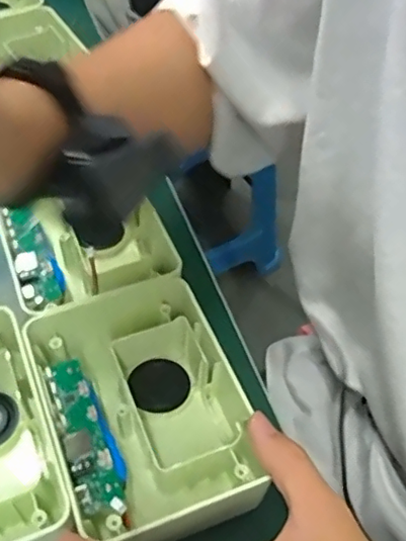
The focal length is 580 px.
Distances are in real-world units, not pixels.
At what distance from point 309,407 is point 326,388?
2.2 centimetres

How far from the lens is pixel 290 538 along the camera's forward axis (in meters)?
0.26

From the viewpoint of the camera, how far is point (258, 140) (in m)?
0.40

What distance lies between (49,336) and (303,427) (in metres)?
0.24

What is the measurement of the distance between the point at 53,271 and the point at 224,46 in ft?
0.58

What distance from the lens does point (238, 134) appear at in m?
0.39

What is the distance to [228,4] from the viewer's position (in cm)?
32.8

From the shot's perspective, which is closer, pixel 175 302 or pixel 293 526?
pixel 293 526

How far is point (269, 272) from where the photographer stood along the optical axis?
1.35 metres

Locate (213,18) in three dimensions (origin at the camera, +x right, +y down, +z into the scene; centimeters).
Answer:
(0.5, -14.1, 33.4)

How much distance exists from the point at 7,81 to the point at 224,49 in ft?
0.45

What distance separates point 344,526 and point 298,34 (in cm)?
25.5

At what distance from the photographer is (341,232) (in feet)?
1.17

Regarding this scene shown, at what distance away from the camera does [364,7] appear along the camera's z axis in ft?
0.87

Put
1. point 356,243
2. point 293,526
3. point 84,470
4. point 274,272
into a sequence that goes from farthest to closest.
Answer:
point 274,272 → point 356,243 → point 84,470 → point 293,526

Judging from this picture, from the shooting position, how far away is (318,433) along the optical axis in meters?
0.47

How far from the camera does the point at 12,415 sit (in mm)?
347

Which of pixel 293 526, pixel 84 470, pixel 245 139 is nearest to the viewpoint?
pixel 293 526

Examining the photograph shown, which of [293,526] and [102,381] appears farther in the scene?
[102,381]

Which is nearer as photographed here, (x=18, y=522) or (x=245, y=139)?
(x=18, y=522)

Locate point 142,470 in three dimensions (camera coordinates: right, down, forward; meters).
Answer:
(-0.036, 0.119, 0.336)

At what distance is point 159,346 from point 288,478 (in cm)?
13.2

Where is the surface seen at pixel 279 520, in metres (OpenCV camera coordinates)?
(0.041, 0.133, 0.302)
